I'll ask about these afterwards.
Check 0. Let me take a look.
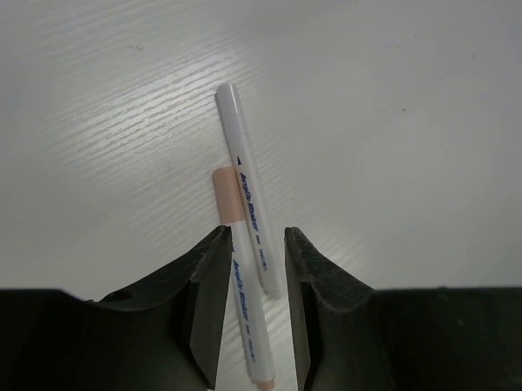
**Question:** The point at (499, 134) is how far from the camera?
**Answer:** Roughly 10.4 in

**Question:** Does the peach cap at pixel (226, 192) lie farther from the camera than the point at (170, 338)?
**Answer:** Yes

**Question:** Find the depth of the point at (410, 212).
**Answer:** Roughly 9.0 in

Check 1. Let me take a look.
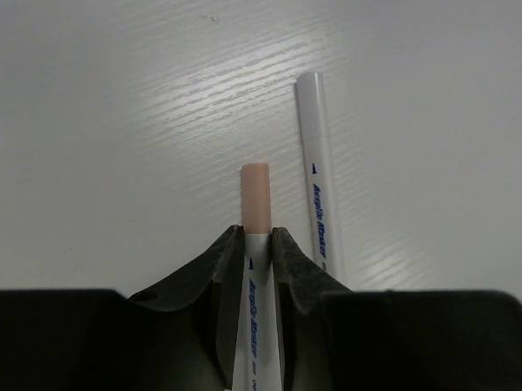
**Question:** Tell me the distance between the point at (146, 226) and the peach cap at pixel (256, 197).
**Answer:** Roughly 1.9 in

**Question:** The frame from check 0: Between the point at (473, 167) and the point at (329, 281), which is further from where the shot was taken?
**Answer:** The point at (473, 167)

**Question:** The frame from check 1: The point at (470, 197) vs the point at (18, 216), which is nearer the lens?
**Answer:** The point at (18, 216)

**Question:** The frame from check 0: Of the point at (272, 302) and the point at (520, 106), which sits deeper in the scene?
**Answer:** The point at (520, 106)

